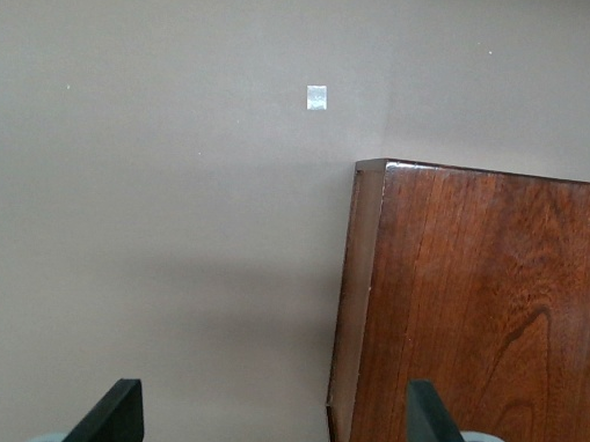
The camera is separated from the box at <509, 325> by 396 mm.
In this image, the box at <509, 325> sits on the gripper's right.
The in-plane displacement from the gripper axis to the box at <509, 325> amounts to 192 mm to the right and 47 mm down.
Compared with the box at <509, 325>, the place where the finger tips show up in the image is lower.
